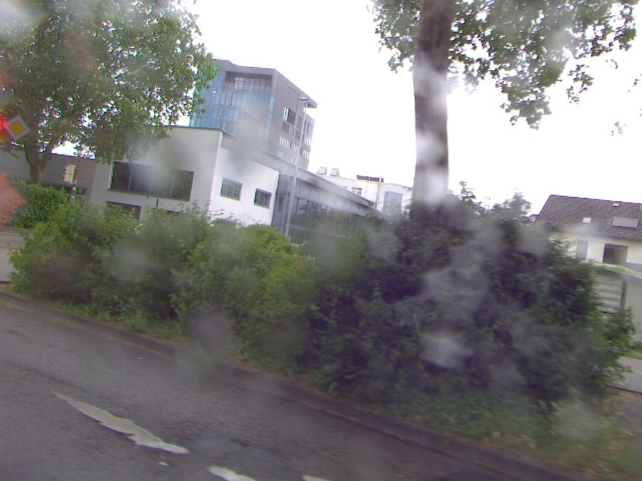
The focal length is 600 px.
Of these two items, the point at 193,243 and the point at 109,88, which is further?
the point at 109,88

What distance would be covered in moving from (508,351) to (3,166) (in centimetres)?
5999

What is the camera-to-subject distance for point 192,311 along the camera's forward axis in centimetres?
842

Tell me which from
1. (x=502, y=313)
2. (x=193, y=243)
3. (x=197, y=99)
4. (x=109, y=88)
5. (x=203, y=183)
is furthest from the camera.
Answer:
(x=203, y=183)

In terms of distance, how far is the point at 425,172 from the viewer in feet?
24.6

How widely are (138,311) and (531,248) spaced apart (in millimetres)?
5452

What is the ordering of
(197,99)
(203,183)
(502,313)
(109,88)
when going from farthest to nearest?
(203,183) → (197,99) → (109,88) → (502,313)

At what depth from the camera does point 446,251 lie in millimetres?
6654

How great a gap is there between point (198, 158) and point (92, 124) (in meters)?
11.6

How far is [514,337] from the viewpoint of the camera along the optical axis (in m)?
6.22

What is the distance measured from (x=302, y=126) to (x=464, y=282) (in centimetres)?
2522

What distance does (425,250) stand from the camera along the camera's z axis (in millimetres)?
6687

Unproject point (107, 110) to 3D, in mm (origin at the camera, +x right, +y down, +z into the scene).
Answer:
(-13144, -7846, 39299)

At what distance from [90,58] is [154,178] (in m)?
26.6

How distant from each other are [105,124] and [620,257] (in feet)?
148

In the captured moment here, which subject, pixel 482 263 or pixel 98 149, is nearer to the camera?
pixel 482 263

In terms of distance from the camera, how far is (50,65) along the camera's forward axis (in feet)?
124

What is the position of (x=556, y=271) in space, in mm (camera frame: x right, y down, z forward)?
(2638, 333, 6401)

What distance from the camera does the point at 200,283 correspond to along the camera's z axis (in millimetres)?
8803

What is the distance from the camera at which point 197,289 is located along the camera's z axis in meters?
7.88

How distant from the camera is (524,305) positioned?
643 cm

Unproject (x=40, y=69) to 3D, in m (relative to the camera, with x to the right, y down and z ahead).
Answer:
(-16.04, -9.52, 36.80)

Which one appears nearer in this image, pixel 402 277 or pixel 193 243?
pixel 402 277
